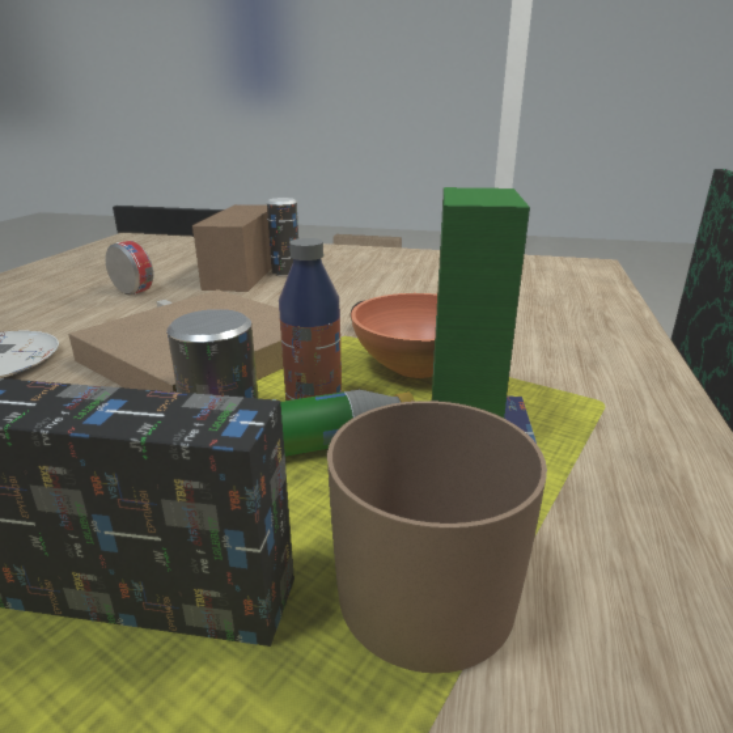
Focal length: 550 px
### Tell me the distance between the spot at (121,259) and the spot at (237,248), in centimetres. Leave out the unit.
18.6

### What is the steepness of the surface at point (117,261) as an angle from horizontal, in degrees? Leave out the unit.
90

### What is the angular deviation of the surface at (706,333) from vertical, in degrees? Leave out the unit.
0

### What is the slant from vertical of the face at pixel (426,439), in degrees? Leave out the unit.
1

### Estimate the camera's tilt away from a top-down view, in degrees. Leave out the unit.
65

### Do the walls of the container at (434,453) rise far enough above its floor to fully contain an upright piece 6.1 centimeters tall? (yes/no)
yes

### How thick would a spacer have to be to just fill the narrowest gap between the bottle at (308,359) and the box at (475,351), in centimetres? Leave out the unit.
9.1

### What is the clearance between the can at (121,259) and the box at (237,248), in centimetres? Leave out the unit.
7.0

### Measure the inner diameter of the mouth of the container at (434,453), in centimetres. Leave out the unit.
11.6

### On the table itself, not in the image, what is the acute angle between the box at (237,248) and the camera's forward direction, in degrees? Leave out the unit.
7

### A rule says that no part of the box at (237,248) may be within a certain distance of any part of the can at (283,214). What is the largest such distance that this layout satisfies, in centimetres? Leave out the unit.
0.9

